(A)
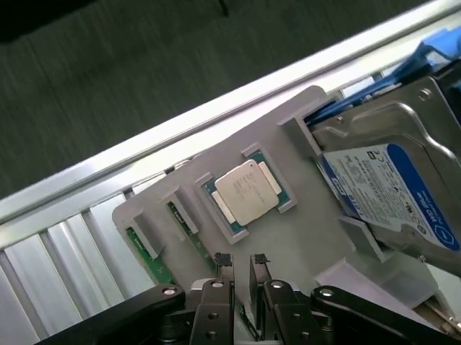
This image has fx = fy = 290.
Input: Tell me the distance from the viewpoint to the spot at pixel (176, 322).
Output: Around 0.095 meters
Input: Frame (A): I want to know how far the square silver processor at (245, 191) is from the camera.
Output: Around 0.224 meters
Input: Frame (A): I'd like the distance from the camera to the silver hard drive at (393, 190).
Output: Around 0.149 meters
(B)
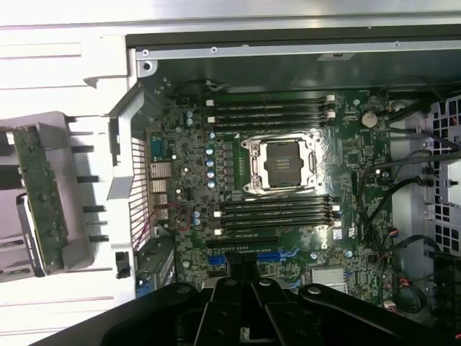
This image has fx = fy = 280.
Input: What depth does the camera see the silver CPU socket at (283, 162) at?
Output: Around 0.361 meters
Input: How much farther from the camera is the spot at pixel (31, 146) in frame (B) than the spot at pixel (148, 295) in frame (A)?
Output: 0.213 meters
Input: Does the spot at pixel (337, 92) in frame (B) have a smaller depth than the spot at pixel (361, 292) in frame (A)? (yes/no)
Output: No
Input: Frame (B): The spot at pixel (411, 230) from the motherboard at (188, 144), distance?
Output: Around 0.323 meters
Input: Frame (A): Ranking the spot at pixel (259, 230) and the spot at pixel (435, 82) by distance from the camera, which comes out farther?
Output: The spot at pixel (259, 230)
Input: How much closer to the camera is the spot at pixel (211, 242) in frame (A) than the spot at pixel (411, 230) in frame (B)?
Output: 0.149 meters
